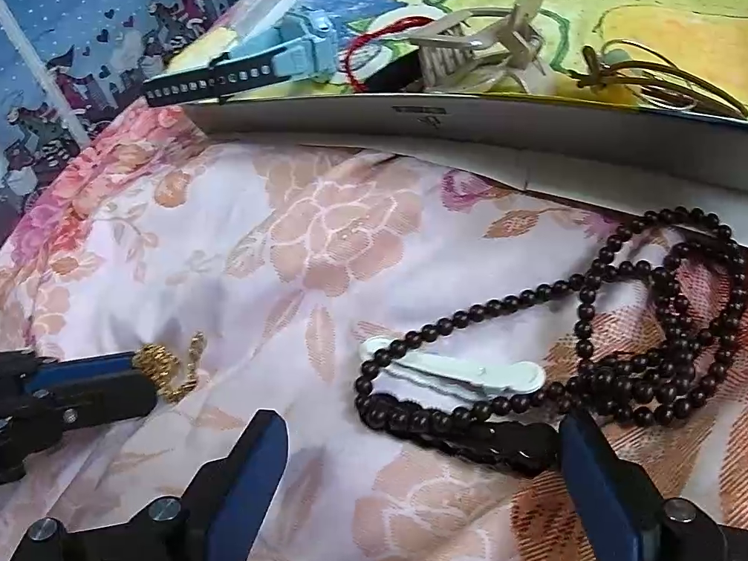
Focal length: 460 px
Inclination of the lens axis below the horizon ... 47 deg
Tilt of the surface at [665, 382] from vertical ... 82 deg
